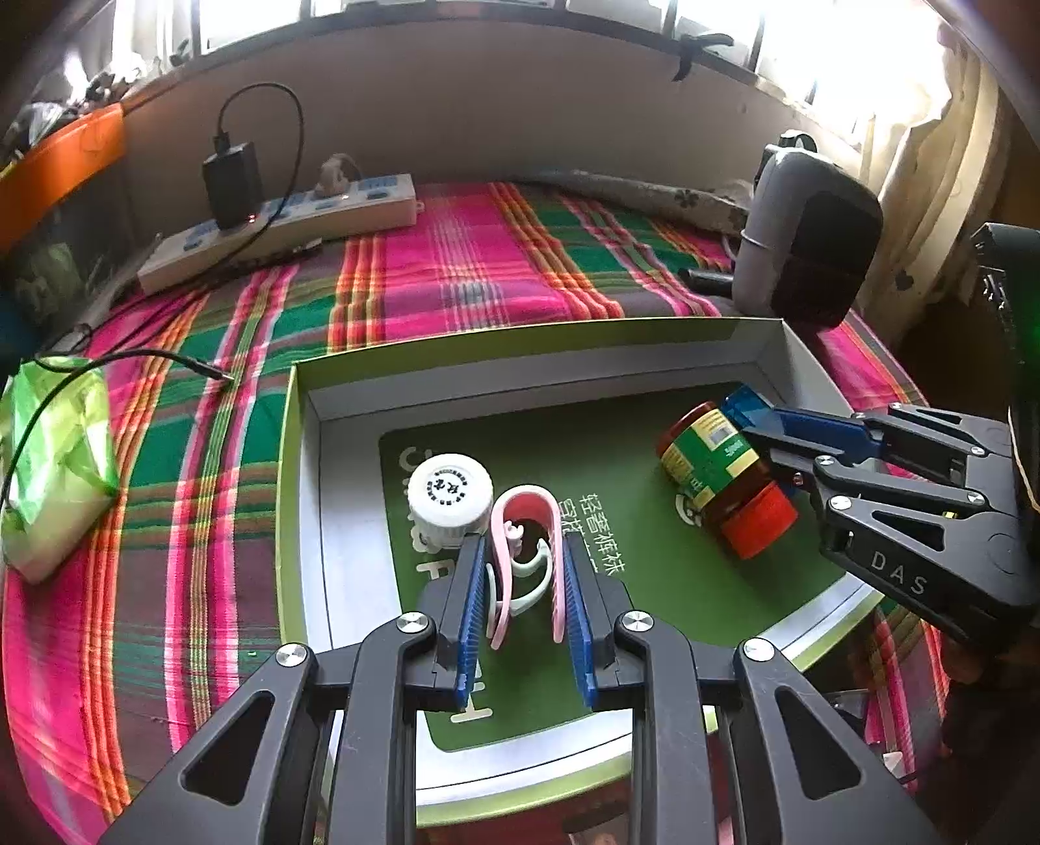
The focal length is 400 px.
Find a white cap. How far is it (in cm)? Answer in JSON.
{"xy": [449, 488], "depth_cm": 12.2}
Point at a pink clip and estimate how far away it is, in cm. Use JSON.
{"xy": [521, 503], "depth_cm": 12.4}
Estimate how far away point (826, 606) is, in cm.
12.4
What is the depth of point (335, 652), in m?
0.07
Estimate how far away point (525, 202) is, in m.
0.32
